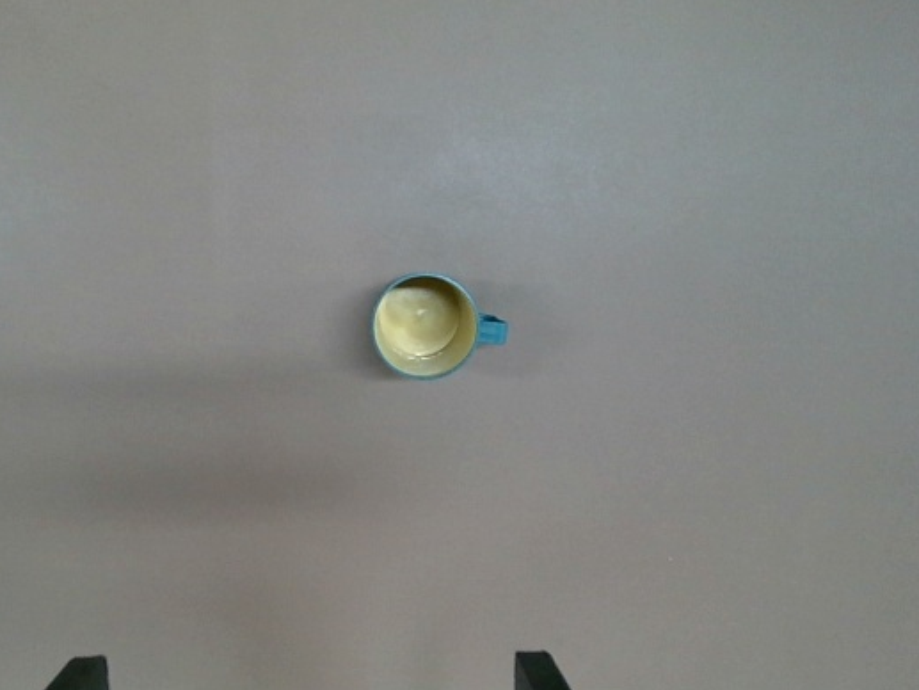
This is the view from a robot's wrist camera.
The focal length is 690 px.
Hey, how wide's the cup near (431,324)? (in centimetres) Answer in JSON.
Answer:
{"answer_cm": 9.2}
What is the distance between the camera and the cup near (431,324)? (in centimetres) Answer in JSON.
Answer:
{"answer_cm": 61.2}
